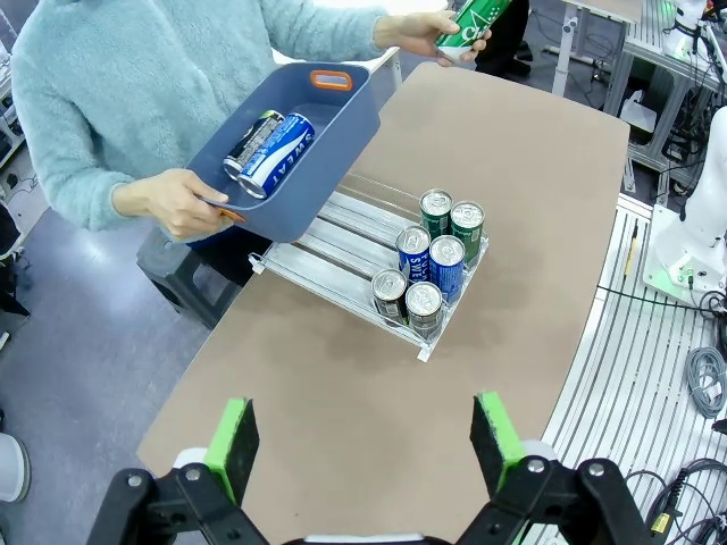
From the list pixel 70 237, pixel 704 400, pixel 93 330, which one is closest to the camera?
pixel 704 400

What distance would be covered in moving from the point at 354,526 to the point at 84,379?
72.42 inches

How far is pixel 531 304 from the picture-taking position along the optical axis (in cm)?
66.7

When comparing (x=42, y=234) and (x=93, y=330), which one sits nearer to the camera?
(x=93, y=330)

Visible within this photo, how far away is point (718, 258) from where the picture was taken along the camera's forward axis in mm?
668

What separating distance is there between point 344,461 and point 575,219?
617 millimetres

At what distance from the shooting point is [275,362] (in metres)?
0.688

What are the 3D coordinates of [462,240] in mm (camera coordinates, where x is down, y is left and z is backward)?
(-55, -153, -623)

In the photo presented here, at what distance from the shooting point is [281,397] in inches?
25.88

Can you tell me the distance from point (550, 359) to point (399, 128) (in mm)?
607

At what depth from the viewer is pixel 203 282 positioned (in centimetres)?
184.4

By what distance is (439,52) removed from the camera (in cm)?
55.2

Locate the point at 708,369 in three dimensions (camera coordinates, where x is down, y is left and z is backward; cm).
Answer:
(20.7, -75.6, -65.2)

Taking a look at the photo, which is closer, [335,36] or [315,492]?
[315,492]

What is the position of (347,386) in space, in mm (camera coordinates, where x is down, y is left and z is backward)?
(182, 29, -651)

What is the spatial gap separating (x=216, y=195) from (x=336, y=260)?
0.305 metres

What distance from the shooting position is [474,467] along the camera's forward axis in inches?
22.00

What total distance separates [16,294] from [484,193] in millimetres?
2953

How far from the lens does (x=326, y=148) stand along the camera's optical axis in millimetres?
526

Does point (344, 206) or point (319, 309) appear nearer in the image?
point (319, 309)

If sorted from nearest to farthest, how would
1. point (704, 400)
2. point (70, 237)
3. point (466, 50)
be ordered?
point (466, 50)
point (704, 400)
point (70, 237)

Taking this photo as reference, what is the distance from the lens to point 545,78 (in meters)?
2.285

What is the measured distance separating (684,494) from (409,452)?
0.596 metres
